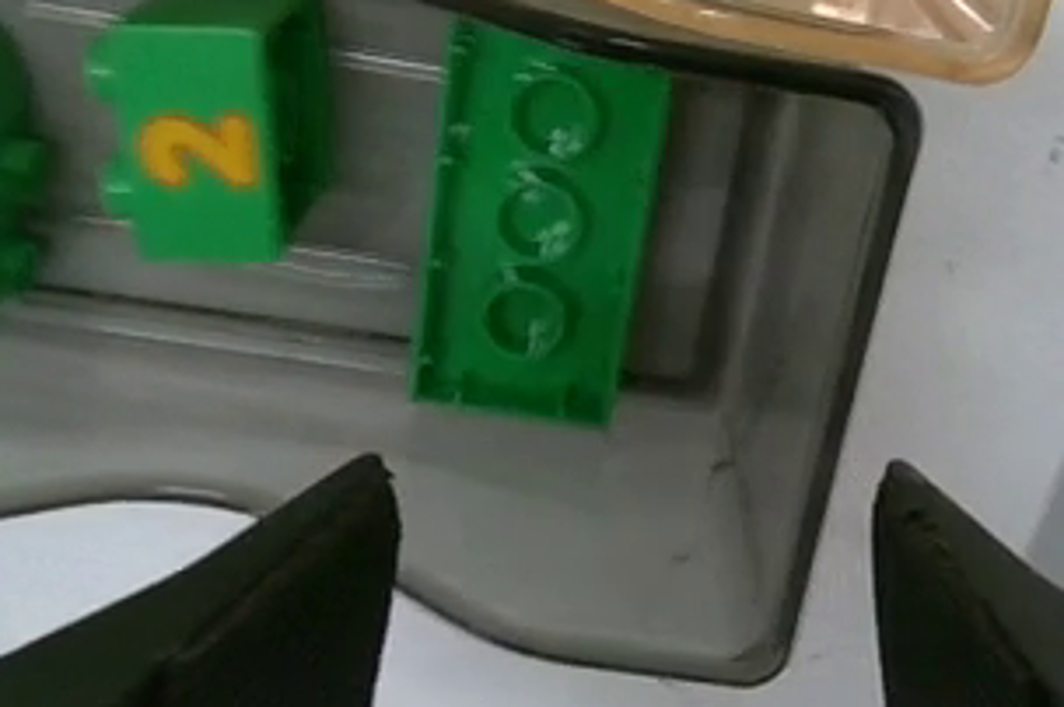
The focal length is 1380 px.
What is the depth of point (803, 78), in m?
0.144
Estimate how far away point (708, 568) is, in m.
0.191
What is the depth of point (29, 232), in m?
0.211
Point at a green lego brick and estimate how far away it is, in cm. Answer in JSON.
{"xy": [551, 152], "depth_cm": 19.8}
